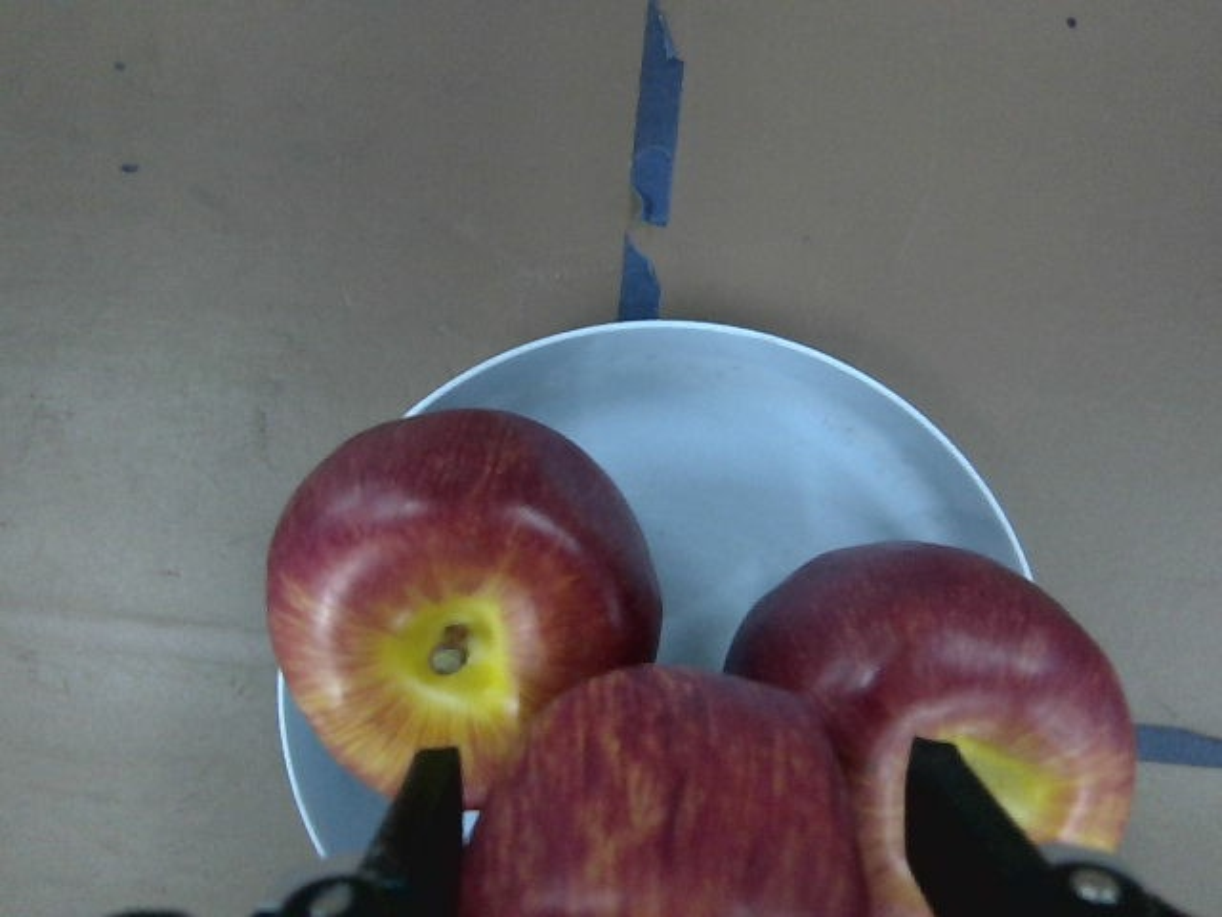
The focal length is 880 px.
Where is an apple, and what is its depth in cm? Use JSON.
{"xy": [657, 793], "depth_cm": 11.7}
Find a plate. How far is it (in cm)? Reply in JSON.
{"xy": [764, 430], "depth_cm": 21.2}
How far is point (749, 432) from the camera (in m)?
0.213
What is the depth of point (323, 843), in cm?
21.5
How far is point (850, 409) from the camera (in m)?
0.201
